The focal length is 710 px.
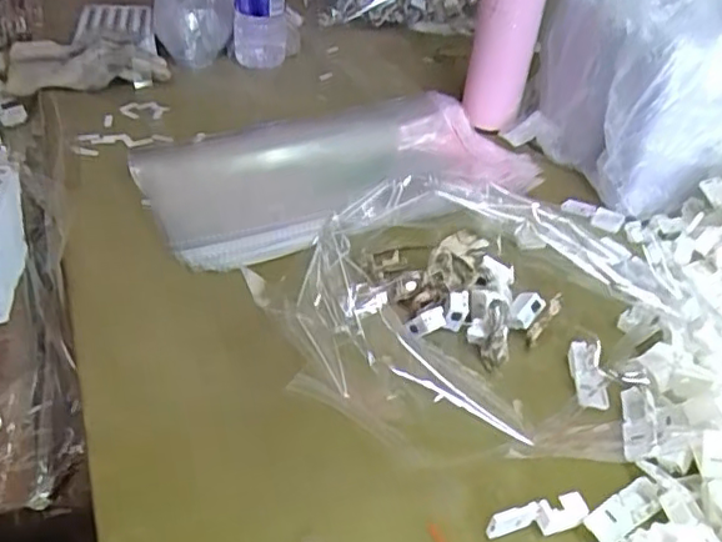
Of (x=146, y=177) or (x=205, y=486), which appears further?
(x=146, y=177)

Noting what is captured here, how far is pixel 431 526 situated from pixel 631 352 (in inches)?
7.61

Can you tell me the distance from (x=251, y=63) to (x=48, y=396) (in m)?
0.54

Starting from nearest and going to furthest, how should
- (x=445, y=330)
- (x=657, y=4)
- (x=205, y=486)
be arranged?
(x=205, y=486)
(x=445, y=330)
(x=657, y=4)

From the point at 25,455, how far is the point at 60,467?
0.94 inches

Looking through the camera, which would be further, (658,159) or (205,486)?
(658,159)

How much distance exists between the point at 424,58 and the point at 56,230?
0.57 metres

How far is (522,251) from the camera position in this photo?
2.005ft

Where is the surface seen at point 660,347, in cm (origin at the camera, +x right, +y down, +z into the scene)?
(20.2, 5.2, 48.6)

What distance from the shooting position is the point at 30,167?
68.8 cm

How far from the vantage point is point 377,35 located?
1040 millimetres

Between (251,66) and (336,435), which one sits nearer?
(336,435)

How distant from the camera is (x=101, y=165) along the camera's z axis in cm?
66.7

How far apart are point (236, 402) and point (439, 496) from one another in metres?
0.14

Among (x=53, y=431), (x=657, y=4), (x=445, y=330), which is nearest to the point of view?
(x=53, y=431)

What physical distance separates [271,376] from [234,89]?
0.52 metres

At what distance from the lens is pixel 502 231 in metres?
0.59

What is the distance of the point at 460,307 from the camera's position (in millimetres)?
510

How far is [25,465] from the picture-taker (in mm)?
445

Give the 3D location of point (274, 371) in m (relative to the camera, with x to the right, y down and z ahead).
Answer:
(-0.056, 0.065, 0.459)

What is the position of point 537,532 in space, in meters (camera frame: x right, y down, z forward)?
(0.097, 0.145, 0.395)

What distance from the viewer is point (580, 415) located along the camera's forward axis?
462mm

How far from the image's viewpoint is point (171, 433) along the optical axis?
429 millimetres
